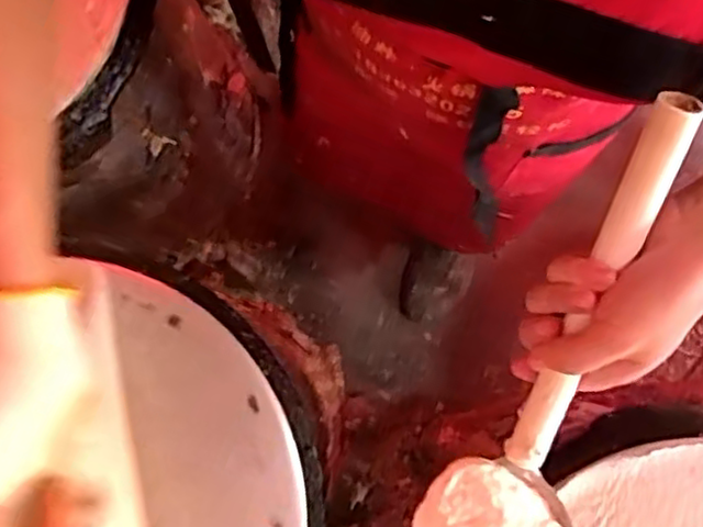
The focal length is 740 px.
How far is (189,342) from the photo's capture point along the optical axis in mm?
551

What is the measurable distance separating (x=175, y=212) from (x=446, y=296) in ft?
1.927

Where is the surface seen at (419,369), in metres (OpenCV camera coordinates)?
(0.131, 0.193, 1.382)

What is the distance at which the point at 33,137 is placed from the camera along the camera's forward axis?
15.49 inches

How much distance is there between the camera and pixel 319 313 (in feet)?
4.623

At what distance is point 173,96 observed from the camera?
2.480 ft

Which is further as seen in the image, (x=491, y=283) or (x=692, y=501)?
(x=491, y=283)

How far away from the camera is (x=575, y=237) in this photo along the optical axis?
1461 mm

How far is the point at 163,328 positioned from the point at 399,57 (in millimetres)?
258

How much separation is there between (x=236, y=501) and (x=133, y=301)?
0.525ft

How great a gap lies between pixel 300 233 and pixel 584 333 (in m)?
1.125

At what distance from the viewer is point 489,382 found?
135.1 cm

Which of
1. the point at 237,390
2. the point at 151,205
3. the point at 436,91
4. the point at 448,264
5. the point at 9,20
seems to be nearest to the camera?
the point at 9,20

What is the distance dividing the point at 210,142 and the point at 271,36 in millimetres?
512

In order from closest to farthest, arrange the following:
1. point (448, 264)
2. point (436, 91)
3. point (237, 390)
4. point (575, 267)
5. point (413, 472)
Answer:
point (575, 267)
point (436, 91)
point (237, 390)
point (413, 472)
point (448, 264)

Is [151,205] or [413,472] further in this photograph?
[413,472]

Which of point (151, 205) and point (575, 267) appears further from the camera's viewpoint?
point (151, 205)

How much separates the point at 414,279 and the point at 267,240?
0.302m

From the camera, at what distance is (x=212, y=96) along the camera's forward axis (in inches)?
34.94

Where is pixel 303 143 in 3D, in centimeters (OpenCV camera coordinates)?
(-5.2, -14.1, 85.4)

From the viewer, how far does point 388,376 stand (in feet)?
4.513

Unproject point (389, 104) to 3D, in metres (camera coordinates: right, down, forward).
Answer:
(0.031, -0.122, 0.554)

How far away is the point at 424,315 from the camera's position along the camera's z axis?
4.382 ft
